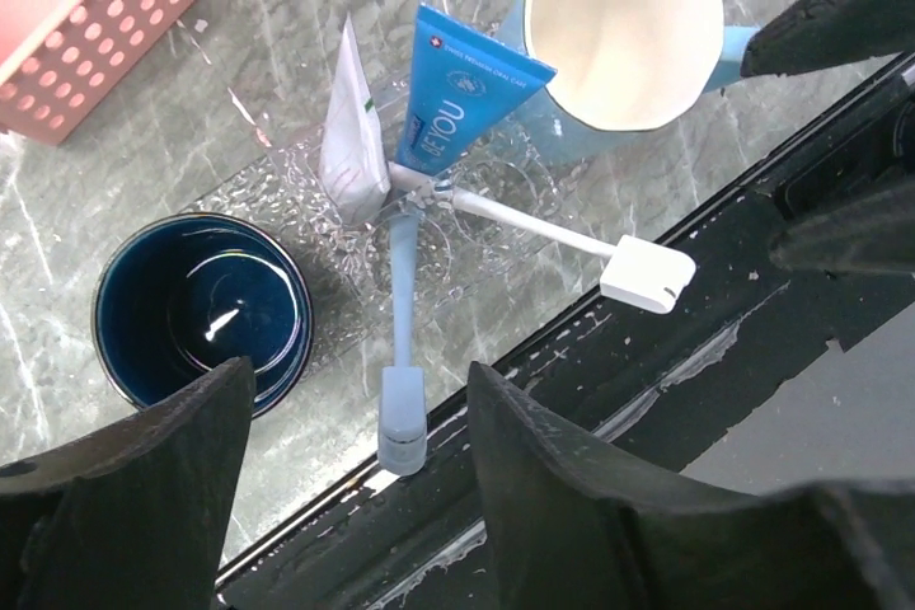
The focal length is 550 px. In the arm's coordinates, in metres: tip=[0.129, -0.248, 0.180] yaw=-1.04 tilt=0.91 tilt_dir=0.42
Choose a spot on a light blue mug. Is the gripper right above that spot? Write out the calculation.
Light blue mug: at (639, 54)
Where the gripper would land: (331, 343)
Error right in the picture ≈ 0.140 m
Error up in the picture ≈ 0.142 m
Picture right, in the arm's axes = (cos(yaw), sin(yaw)) = (cos(-1.04), sin(-1.04)) = (0.506, -0.862)
Picture up, in the arm's axes = (-sin(yaw), cos(yaw)) = (0.862, 0.506)
Move = error right × picture right + error up × picture up = 0.140 × (0.506, -0.862) + 0.142 × (0.862, 0.506) = (0.193, -0.049) m
New position = tip + move = (0.129, -0.248) + (0.193, -0.049) = (0.322, -0.297) m
Length of the move = √(0.193² + (-0.049)²) = 0.199 m
Lined up (within 0.02 m)? 0.199 ≥ 0.02, so no
